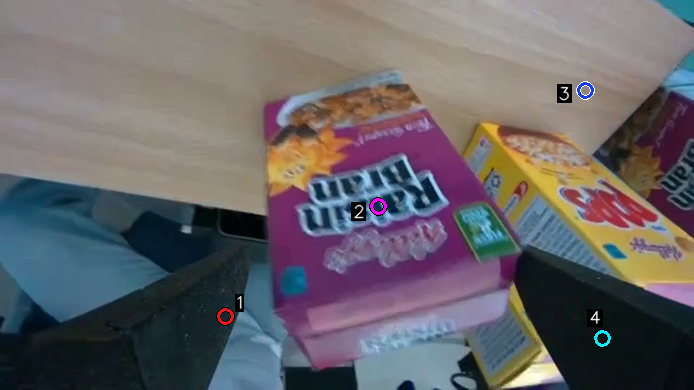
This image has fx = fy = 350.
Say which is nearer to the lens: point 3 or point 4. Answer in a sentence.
Point 4 is in front.
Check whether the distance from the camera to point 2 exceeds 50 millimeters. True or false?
True
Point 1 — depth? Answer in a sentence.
The camera is 91 millimeters from point 1.
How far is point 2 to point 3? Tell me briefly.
Close to 185 millimeters.
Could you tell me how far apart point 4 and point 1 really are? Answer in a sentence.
It's about 88 millimeters.
